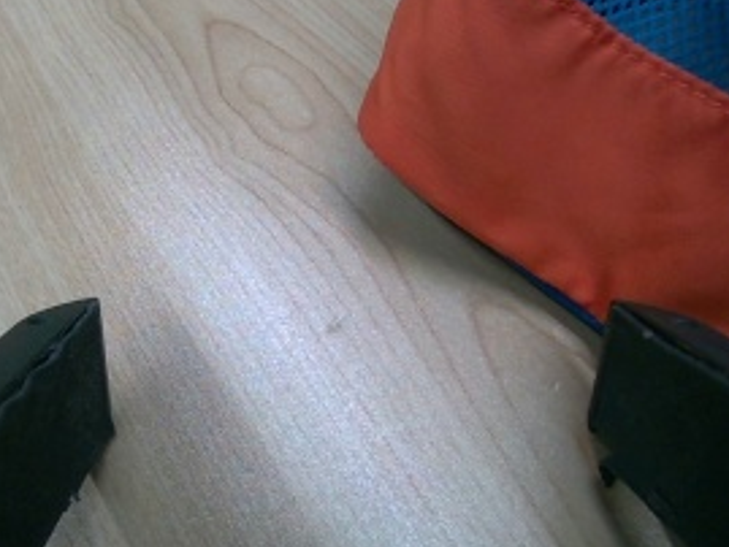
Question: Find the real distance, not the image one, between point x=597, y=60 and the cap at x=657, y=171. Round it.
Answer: 2 cm

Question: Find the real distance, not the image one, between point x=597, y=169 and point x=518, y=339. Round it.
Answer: 3 cm

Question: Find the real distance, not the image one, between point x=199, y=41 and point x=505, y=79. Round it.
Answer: 8 cm

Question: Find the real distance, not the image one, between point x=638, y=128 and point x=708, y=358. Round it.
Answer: 4 cm

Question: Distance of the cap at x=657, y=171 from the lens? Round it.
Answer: 10 cm

